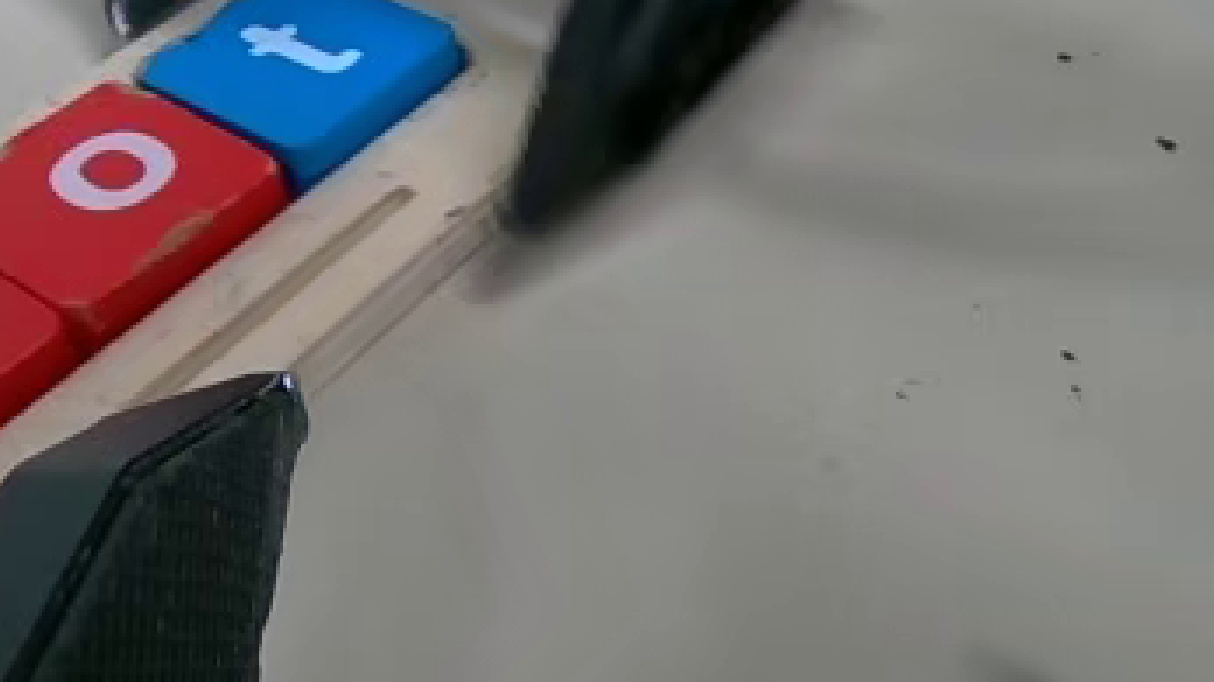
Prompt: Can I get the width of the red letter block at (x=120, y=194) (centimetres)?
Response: 3.0 cm

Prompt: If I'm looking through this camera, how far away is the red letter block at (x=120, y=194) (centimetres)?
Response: 16.1 cm

